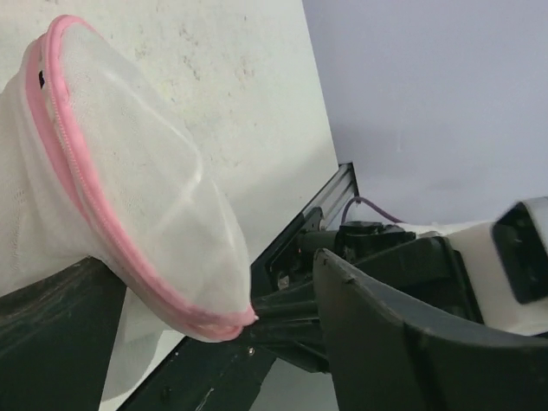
From the end effector fingertips to the laundry bag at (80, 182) it is 0.060 metres.
